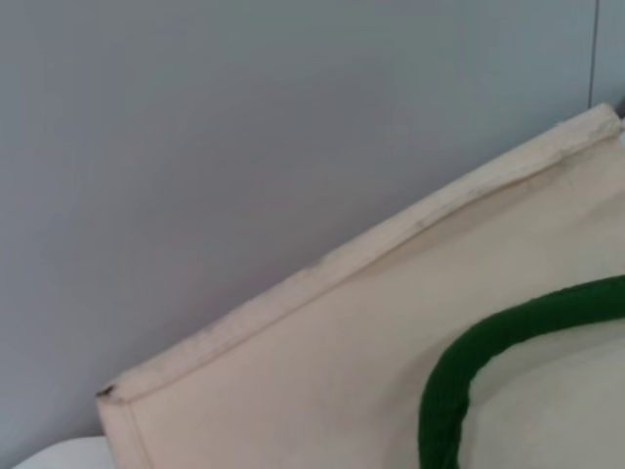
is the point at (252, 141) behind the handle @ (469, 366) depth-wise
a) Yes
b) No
a) Yes
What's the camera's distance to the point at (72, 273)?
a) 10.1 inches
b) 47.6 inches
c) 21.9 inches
a) 10.1 inches
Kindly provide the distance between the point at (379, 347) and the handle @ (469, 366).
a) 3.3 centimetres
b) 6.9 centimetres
a) 3.3 centimetres
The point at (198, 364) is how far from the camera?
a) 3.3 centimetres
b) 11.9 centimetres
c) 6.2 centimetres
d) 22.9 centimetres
d) 22.9 centimetres
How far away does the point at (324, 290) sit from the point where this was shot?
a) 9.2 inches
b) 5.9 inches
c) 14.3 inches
a) 9.2 inches
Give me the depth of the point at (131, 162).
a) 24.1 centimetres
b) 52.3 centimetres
a) 24.1 centimetres
